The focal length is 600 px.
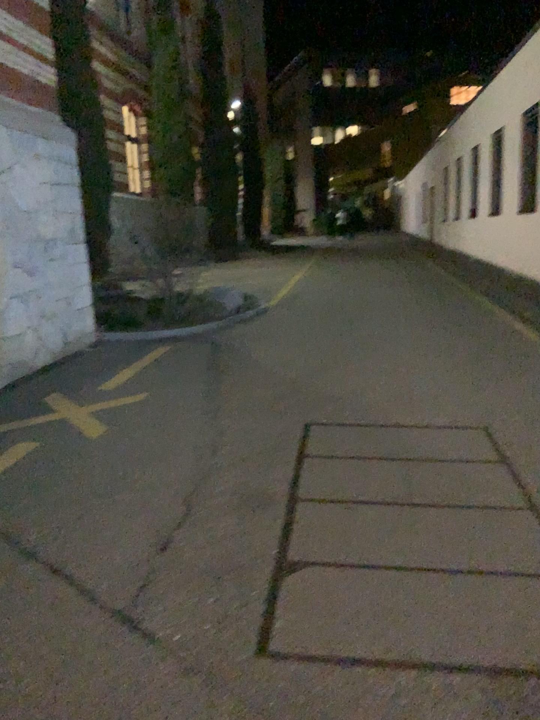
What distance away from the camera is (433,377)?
4855 millimetres

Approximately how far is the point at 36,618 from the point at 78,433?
76.3 inches

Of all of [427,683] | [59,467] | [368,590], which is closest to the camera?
[427,683]

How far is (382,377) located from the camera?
4.91 metres

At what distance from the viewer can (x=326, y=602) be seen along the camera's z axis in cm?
221

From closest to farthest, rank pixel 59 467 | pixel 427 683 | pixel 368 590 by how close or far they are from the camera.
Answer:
pixel 427 683 → pixel 368 590 → pixel 59 467

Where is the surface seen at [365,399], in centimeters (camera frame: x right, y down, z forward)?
(71, 35, 442)

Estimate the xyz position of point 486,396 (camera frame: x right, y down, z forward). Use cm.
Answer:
(159, 33, 439)

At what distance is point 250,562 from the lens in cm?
247

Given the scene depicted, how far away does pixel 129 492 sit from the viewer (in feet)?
10.2

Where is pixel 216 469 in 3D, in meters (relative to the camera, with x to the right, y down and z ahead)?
(-0.29, 0.66, 3.37)

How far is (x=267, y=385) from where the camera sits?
191 inches

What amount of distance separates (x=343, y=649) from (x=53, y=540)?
55.1 inches

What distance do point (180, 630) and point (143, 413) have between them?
2.39 m

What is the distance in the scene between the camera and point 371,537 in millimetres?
2652

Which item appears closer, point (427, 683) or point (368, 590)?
point (427, 683)

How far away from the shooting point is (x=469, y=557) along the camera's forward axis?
2467 mm

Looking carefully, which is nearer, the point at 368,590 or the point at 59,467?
the point at 368,590

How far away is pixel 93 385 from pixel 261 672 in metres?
3.50

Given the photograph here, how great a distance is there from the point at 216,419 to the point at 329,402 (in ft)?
2.76

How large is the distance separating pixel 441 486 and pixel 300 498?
0.72 metres

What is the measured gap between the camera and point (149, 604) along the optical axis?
221cm
